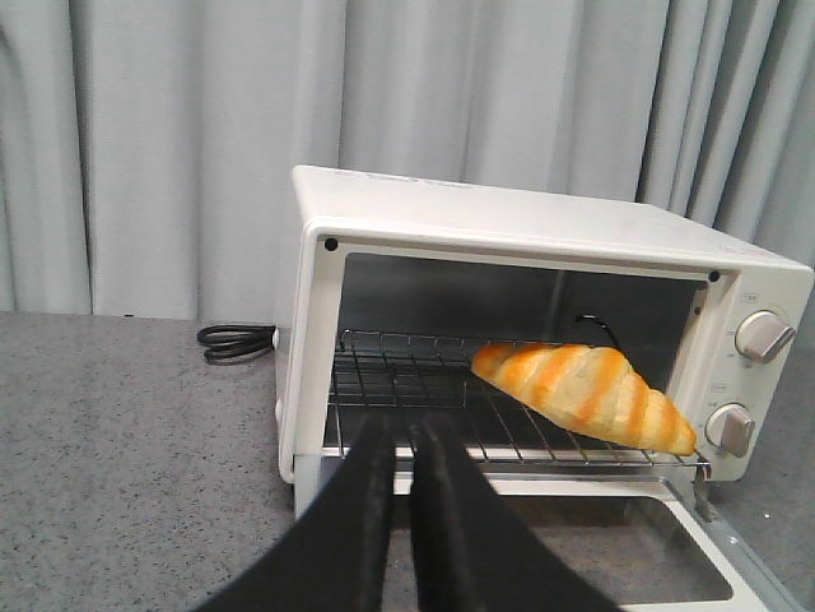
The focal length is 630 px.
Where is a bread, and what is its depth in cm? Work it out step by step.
Pixel: (587, 389)
Edges: (474, 359), (679, 412)
Size in the image = √((679 - 474)² + (412 - 359)²) = 212 px
Real size ≈ 14.3 cm
Depth = focal length · real size / size in the image = 630 · 14.3 / 212 = 42.5 cm
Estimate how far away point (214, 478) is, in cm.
44.8
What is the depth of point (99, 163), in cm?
62.6
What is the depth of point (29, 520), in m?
0.386
